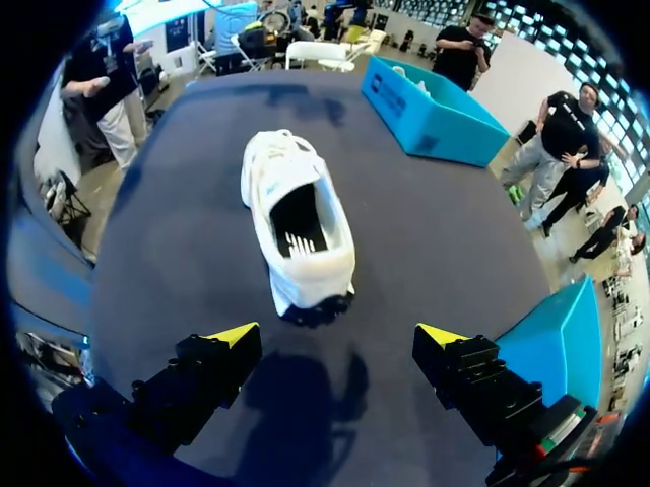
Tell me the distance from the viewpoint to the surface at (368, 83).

506 millimeters

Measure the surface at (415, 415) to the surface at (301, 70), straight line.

1025 millimeters

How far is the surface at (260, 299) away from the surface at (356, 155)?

309 millimeters

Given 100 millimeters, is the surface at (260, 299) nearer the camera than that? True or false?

false

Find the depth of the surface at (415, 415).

199 millimeters

